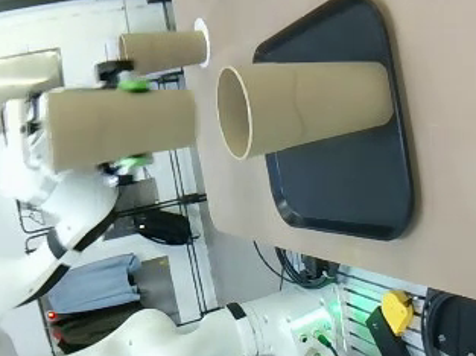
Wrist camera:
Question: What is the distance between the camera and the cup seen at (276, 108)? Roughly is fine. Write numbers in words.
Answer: forty-six centimetres

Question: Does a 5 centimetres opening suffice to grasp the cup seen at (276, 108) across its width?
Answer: no

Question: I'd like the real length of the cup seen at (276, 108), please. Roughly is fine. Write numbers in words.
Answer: seventeen centimetres

